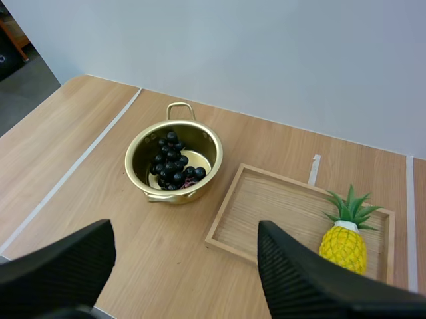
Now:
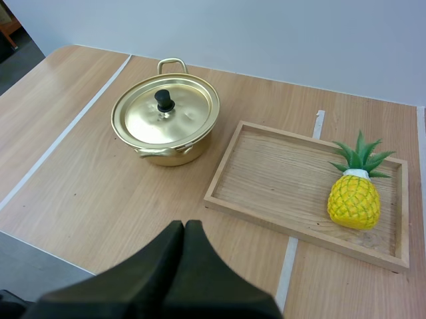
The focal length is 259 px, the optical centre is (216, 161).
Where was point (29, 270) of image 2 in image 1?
hidden
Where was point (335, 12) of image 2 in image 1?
[332, 72]
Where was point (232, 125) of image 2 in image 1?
[233, 166]
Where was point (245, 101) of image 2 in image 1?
[246, 142]
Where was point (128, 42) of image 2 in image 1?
[139, 77]
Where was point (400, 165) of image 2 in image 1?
[388, 215]
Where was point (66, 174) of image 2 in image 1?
[76, 207]
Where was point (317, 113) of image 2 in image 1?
[314, 158]
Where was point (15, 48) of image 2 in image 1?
[26, 60]
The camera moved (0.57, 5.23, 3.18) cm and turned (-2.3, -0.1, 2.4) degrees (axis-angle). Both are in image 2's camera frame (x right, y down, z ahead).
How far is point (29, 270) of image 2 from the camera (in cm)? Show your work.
In image 1: hidden, so can't triangulate
Depth: about 104.9 cm
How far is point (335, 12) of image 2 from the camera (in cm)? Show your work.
In image 1: (332, 72)
Lens distortion: small
Without the rotation = (332, 72) rotated by (2.3, 0.1, -2.4) degrees = (330, 55)
Parallax in y = 55 - 12 = 43 px
Pixels from centre = 55 - 161 = -106 px
Depth = (focal length * move down - pixels from centre * move ahead) / parallax = (259 * 5.23 - (-106) * 3.18) / 43 = (1354.57 - (-337.08)) / 43 = 1691.65 / 43 = 39.3 cm
